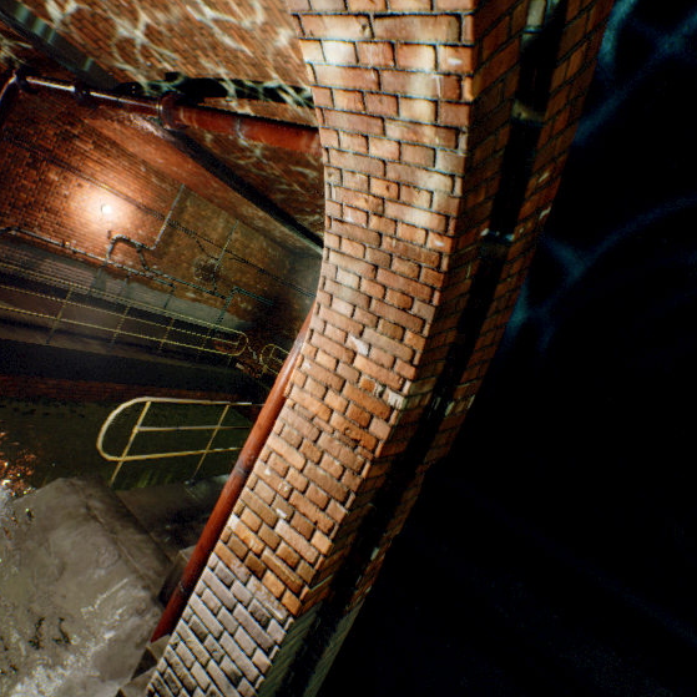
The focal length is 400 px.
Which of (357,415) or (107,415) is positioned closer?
(357,415)

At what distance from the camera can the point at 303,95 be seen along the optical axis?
369cm

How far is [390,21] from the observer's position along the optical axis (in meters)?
1.21

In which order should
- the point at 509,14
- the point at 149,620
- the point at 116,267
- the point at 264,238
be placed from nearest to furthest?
the point at 509,14, the point at 149,620, the point at 116,267, the point at 264,238

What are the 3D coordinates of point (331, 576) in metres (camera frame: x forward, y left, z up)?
(2.37, 0.11, -1.34)

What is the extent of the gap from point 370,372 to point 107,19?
14.4ft

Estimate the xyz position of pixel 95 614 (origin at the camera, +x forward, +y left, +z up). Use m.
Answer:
(3.12, 1.99, -2.08)

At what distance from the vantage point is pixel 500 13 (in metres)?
1.15

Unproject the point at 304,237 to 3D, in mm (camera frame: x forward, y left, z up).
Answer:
(8736, 978, 2458)

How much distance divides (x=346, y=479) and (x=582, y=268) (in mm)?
1621

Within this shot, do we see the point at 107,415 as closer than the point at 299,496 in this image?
No

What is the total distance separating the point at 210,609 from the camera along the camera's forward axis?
242 centimetres

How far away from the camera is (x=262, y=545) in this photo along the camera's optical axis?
7.64 ft

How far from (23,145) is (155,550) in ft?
28.8

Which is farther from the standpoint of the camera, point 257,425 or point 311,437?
point 257,425

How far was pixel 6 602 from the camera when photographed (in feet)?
9.85

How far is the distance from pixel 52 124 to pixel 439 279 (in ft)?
33.4

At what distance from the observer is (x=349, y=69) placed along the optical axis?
56.3 inches

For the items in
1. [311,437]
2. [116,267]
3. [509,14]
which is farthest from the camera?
[116,267]

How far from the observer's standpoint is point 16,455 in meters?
8.23

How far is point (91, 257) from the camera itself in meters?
9.76

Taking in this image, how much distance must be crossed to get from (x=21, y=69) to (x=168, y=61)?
3.80 metres

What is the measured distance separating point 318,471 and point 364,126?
1.73 metres
